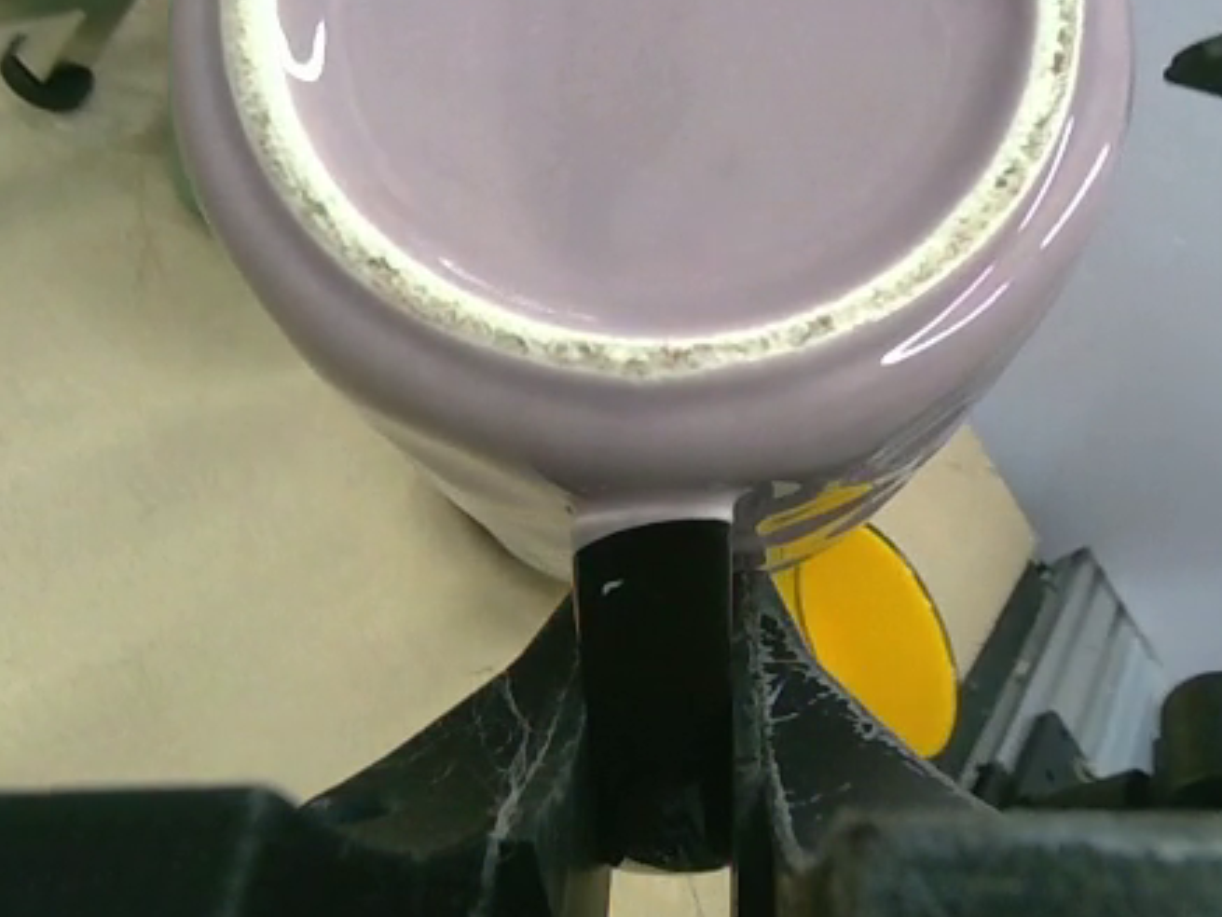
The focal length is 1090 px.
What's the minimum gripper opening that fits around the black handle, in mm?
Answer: Just about 13 millimeters.
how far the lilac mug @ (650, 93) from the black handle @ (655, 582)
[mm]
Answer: Best guess: 41 millimeters.
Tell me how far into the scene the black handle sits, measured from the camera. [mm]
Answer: Maybe 92 millimeters.
